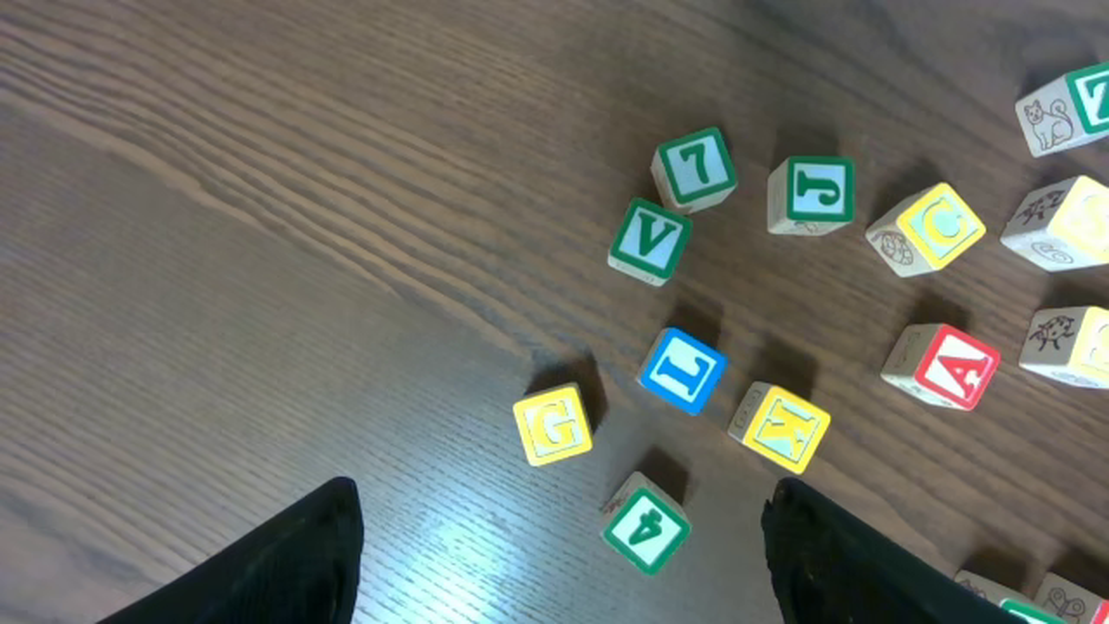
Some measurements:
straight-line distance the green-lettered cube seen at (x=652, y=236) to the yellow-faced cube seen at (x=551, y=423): 3.8 in
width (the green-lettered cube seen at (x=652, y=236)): 1.2 in
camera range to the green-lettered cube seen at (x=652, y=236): 10.1 in
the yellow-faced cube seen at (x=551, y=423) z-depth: 10.0 in
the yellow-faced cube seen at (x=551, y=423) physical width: 1.2 in
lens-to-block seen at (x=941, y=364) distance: 9.7 in
